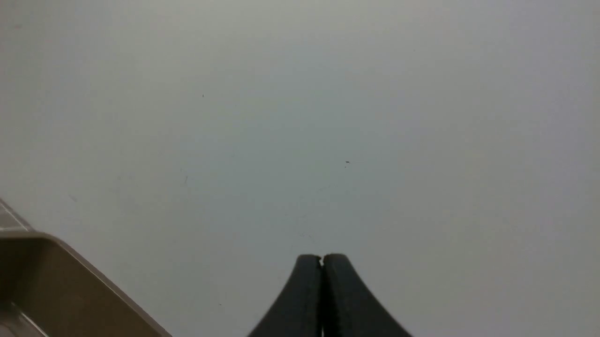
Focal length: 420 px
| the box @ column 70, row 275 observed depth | 0.558 metres |
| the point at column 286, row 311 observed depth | 0.086 metres |
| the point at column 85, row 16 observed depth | 0.752 metres |
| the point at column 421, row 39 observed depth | 0.563 metres |
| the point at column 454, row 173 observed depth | 0.545 metres |
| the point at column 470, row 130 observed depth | 0.540 metres |
